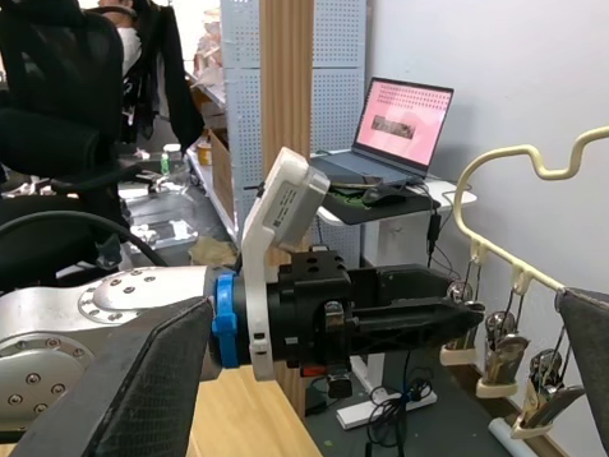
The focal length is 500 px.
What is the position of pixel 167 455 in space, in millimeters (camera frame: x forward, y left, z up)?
(81, 22, -37)

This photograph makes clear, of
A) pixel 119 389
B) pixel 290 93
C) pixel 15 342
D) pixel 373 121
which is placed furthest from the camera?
pixel 373 121

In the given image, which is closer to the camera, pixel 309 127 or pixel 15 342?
pixel 15 342

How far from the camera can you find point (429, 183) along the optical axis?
1.317 m

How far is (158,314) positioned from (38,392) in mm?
170

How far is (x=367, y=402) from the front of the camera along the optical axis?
1335mm

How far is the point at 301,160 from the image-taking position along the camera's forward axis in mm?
238

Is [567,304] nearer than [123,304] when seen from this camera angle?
Yes

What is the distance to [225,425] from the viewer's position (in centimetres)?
47.8

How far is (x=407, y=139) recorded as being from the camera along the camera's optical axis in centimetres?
141.2

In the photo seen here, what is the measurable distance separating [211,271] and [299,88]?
26.5 cm

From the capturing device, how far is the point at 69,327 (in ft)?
0.747

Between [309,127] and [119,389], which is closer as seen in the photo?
[119,389]

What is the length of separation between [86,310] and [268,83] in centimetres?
29.7

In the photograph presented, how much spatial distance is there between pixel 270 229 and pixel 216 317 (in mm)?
51

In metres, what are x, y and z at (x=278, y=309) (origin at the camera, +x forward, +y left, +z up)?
(0.244, 0.012, -0.040)

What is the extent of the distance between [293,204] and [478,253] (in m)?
0.109

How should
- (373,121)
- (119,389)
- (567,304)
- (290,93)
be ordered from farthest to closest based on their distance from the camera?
(373,121), (290,93), (567,304), (119,389)

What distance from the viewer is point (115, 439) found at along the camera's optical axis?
0.065m

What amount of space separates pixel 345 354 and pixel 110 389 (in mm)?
187

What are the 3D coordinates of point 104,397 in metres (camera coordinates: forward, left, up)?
(0.068, 0.027, -0.023)

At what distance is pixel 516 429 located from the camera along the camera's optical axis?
23.2 centimetres

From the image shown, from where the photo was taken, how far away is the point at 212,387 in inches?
20.93
